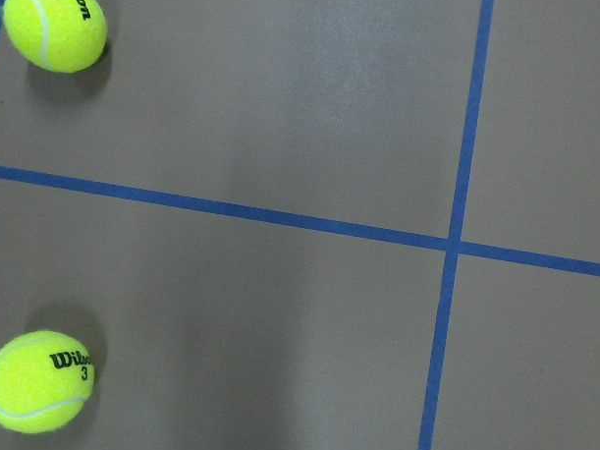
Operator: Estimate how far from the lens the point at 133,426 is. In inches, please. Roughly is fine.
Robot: It's roughly 14 inches from the lens.
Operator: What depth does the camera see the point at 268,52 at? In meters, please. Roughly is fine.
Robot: Depth: 0.38 meters.
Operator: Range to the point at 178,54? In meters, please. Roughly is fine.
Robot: Approximately 0.38 meters.
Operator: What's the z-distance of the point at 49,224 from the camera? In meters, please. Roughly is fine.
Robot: The depth is 0.37 meters.
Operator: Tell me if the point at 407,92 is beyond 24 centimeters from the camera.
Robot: Yes.
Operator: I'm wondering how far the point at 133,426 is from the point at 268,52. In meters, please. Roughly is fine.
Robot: That's roughly 0.32 meters.
